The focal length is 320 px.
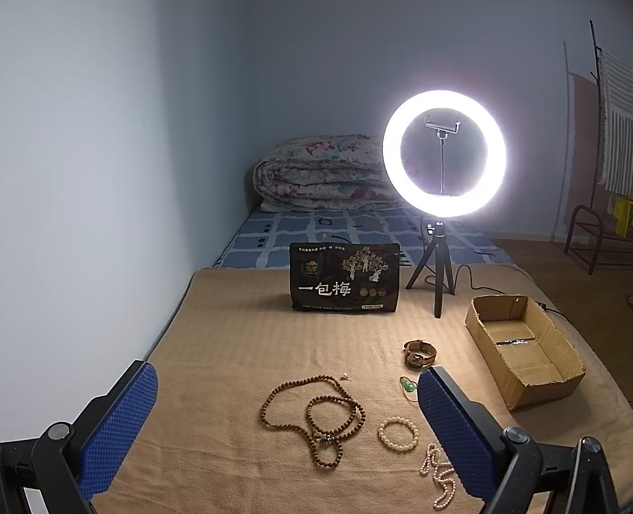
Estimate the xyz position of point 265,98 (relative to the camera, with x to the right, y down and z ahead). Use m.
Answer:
(-0.277, -0.930, 1.654)

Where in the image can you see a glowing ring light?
(444, 154)

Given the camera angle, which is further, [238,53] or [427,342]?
[238,53]

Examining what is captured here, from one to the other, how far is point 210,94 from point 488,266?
1.041 metres

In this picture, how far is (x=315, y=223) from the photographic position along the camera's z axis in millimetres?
1280

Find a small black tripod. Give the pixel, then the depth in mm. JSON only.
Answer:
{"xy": [438, 282], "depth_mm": 669}

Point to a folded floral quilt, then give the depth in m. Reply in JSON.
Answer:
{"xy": [318, 173], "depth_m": 1.361}

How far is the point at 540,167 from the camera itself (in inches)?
69.45

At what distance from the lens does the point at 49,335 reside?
0.298 metres

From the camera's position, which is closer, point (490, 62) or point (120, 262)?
point (120, 262)

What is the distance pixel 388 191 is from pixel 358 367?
104.9cm

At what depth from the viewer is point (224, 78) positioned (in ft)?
3.340

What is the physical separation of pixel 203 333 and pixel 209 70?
0.841 meters

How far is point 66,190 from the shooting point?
34.0 centimetres

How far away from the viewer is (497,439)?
2.55 inches

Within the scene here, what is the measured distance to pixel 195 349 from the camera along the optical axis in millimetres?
562

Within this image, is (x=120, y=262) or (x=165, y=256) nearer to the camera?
(x=120, y=262)

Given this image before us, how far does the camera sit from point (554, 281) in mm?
1428

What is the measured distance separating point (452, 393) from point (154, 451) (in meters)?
0.445

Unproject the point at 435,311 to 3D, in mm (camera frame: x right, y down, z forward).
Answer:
(272, 119, 669)
